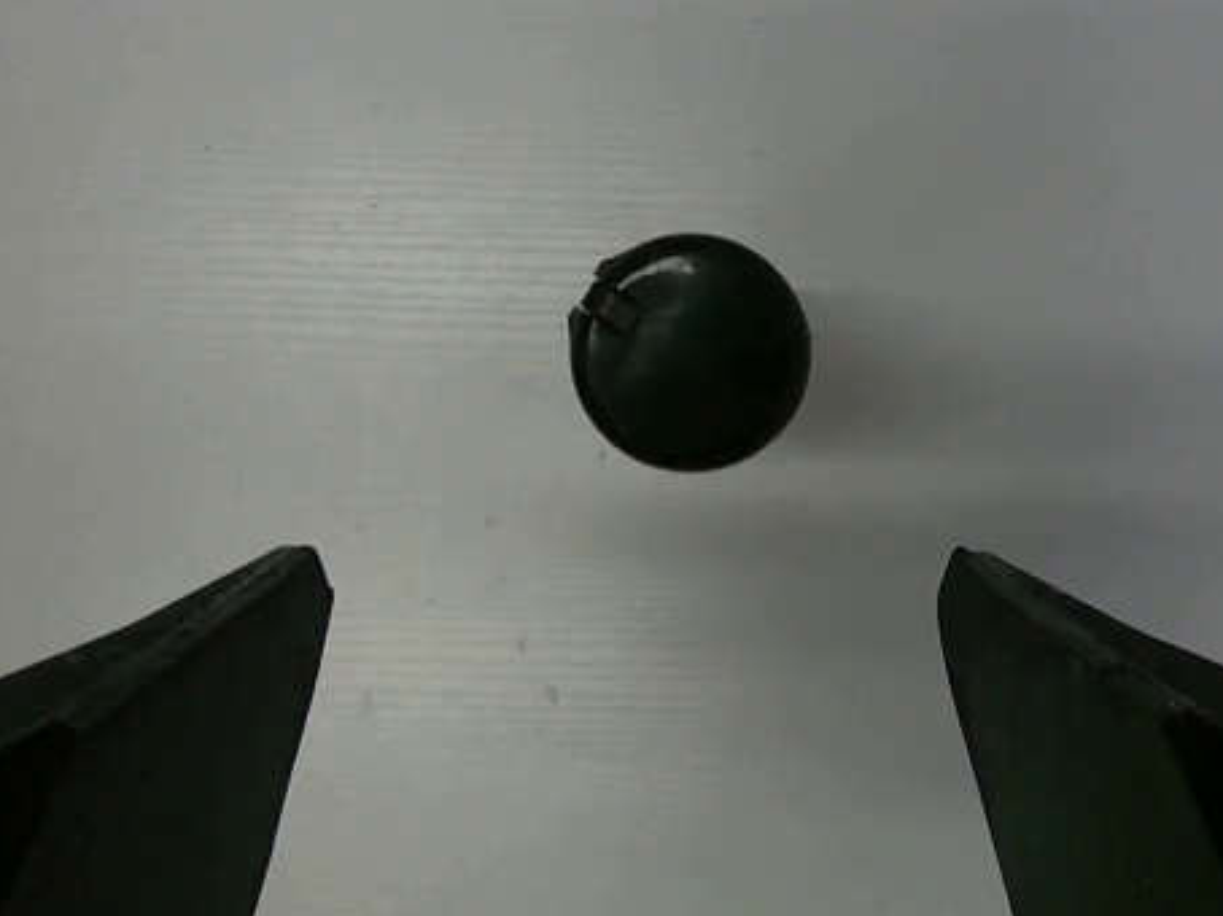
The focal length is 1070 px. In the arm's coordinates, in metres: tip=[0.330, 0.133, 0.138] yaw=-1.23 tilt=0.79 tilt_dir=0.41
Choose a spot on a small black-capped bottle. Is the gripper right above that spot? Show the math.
Small black-capped bottle: at (685, 330)
Going straight down, the gripper lands at: (671, 464)
Error right in the picture ≈ 0.008 m
Error up in the picture ≈ 0.034 m
Picture right, in the arm's axes = (cos(yaw), sin(yaw)) = (cos(-1.23), sin(-1.23)) = (0.334, -0.942)
Picture up, in the arm's axes = (-sin(yaw), cos(yaw)) = (0.942, 0.334)
Move = error right · picture right + error up · picture up = 0.008 · (0.334, -0.942) + 0.034 · (0.942, 0.334) = (0.035, 0.004) m
Goal = tip + move = (0.330, 0.133) + (0.035, 0.004) = (0.365, 0.137) m
Distance to move = √(0.035² + 0.004²) = 0.035 m
Lined up (within 0.02 m)? 0.035 ≥ 0.02, so no
